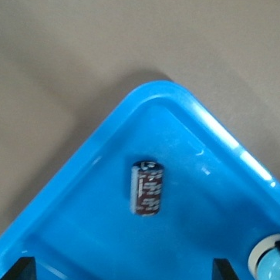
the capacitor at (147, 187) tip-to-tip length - 5.2 centimetres
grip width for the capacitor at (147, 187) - 2.9 centimetres
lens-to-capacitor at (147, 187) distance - 27.1 centimetres
